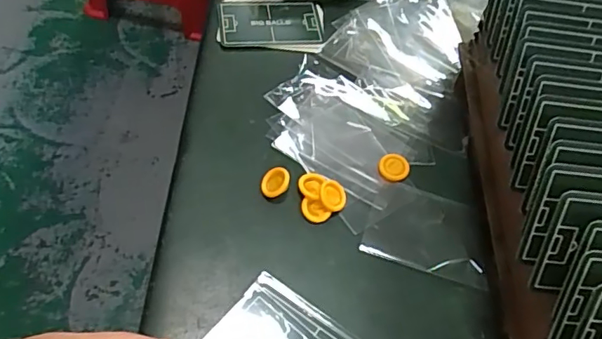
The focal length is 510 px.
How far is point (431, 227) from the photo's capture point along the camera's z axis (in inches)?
13.18

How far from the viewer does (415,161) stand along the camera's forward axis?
362 mm

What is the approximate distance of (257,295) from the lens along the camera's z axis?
0.964 ft

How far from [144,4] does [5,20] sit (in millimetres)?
399

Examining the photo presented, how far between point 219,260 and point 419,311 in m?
0.12

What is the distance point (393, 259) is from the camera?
0.32 meters

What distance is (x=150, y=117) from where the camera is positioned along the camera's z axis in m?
1.30

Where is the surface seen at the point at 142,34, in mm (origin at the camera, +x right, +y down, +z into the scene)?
(-458, -389, 1475)

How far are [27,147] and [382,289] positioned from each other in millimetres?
1145

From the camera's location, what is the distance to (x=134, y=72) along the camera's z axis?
55.42 inches

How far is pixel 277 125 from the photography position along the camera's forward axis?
0.36 metres

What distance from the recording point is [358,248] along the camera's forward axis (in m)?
0.32

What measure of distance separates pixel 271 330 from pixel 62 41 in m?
1.40

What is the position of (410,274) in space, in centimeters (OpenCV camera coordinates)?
(6.7, 6.5, 31.6)

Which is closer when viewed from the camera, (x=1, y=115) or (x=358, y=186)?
(x=358, y=186)

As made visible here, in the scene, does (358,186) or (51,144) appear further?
(51,144)

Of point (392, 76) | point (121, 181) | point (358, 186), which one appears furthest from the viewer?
point (121, 181)

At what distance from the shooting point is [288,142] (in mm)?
358

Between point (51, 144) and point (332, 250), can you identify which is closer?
point (332, 250)

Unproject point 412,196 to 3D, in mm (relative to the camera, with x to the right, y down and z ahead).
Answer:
(76, 18, 348)

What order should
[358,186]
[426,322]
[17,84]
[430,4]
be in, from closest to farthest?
[426,322] < [358,186] < [430,4] < [17,84]

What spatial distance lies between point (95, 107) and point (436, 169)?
1.15 meters

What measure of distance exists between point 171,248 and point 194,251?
0.045 feet
